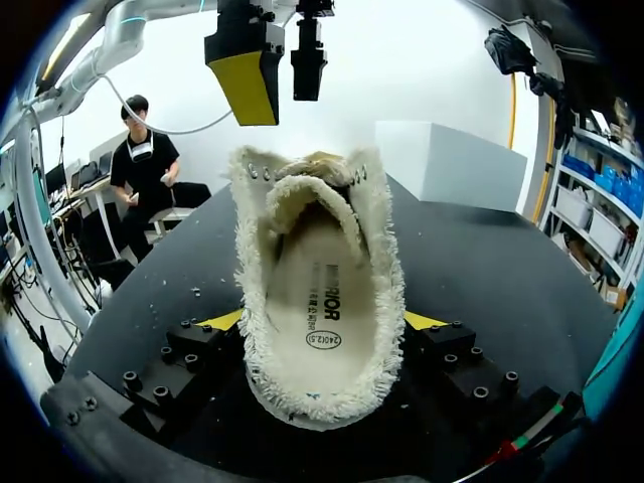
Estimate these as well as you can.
Q: Is the tongue @ [308, 196] nearer the camera than the point at [213, 94], or is it the reverse?
A: the tongue @ [308, 196]
Q: Is the point at [474, 280] nearer the camera than the point at [248, 233], or is it the reverse?
A: the point at [248, 233]
Q: Is the point at [199, 306] nearer the camera than the point at [453, 292], or is it the reverse?
A: the point at [199, 306]
Q: The point at [397, 71] is how far from the camera? [centimetres]
A: roughly 111.3 centimeters
Q: Could you estimate how far the point at [327, 137] is from the camera? [centimetres]
A: roughly 142.0 centimeters
